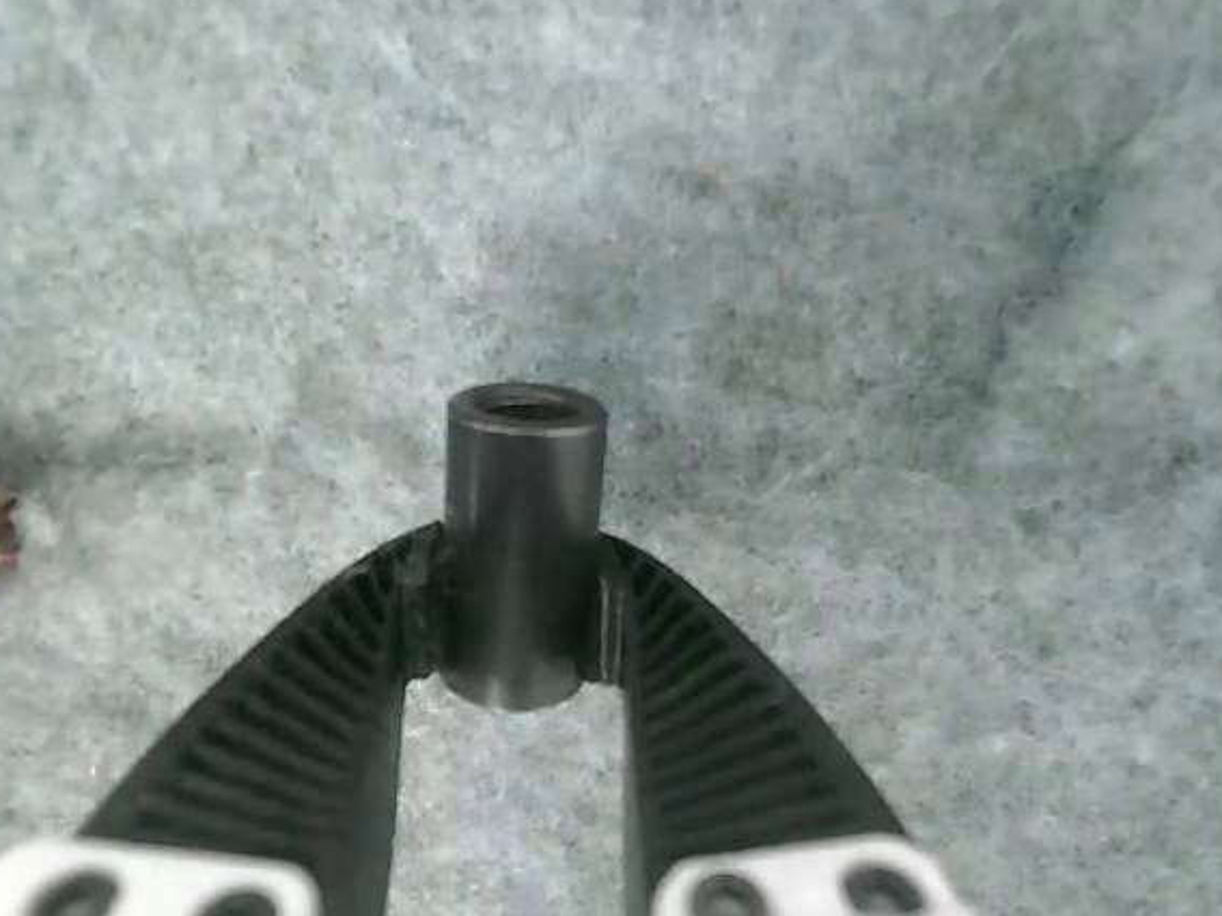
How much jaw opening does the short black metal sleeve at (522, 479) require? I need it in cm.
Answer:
The short black metal sleeve at (522, 479): about 1.8 centimetres.
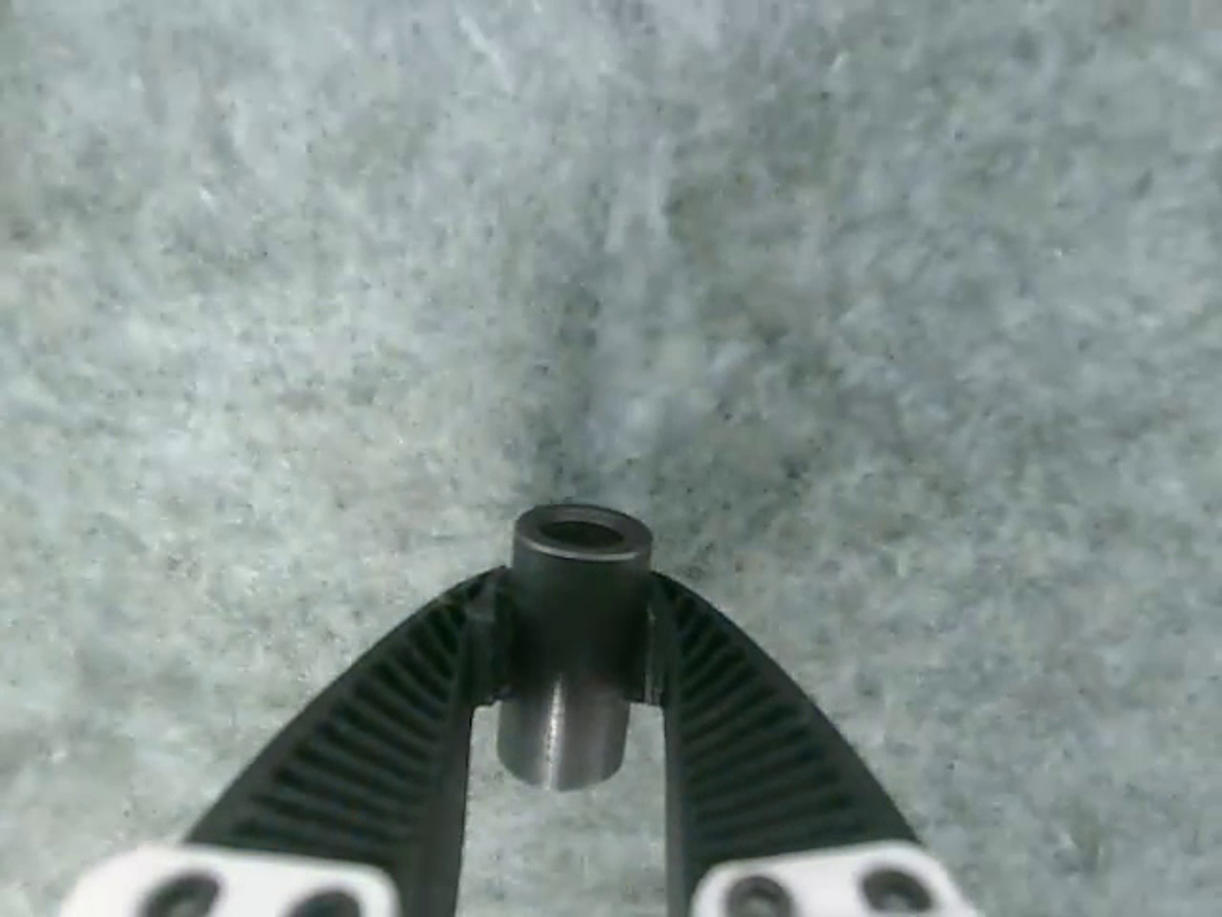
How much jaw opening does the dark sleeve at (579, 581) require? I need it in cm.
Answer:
The dark sleeve at (579, 581): about 1.9 centimetres.
